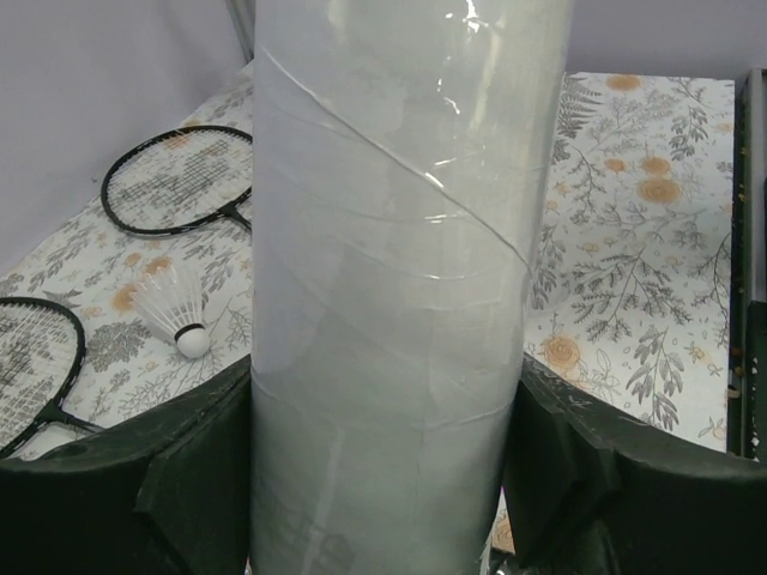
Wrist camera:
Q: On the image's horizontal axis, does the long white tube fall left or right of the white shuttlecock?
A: right
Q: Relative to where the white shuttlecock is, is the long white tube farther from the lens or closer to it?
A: closer
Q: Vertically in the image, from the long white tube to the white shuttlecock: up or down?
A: down
